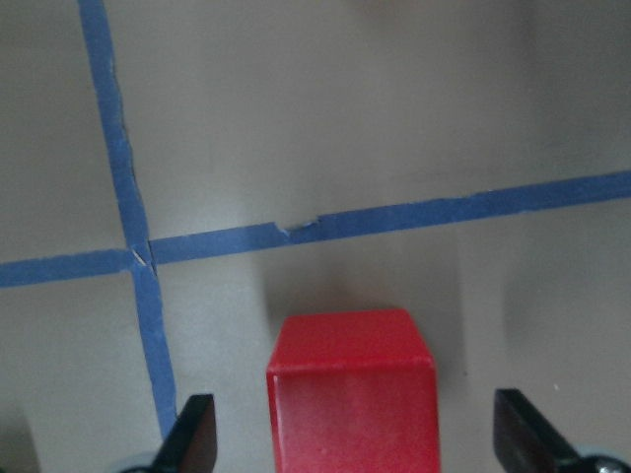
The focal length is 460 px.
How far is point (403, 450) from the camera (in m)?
0.132
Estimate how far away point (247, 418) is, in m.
0.185
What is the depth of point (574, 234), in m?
0.171
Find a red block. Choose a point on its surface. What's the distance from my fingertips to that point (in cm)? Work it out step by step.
Where the fingertips would meet: at (352, 404), depth ≈ 16.0 cm
Red block: at (351, 374), depth ≈ 13.0 cm
Ahead = object depth - fingertip depth = 13.0 - 16.0 = -3.0 cm
Right of the fingertips ≈ -0.2 cm
Down from the fingertips ≈ -2.0 cm
Straight-line distance = √(ahead² + right² + down²) = √((-3.0)² + (-0.2)² + (-2.0)²) = 3.6 cm
